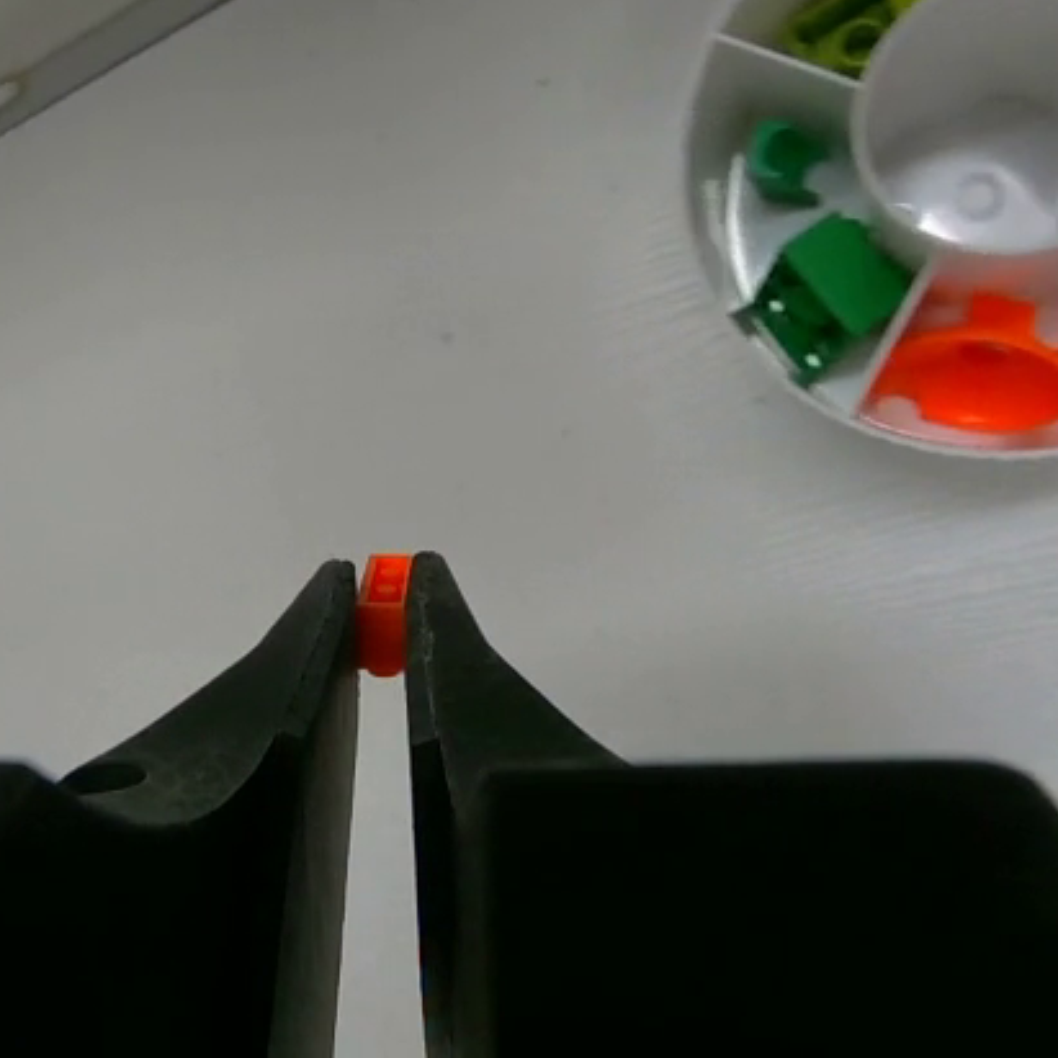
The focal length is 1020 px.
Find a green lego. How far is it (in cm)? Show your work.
Pixel: (832, 292)
Opposite edges: (784, 250), (864, 338)
Apparent size = sqrt((864 - 784)^2 + (338 - 250)^2) = 119 px
Physical size: about 3.1 cm
Distance from the camera = focal length * physical size / apparent size = 1020 * 3.1 / 119 = 26.6 cm
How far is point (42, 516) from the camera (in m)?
0.48
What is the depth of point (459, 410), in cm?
39.2
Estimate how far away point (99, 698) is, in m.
0.47
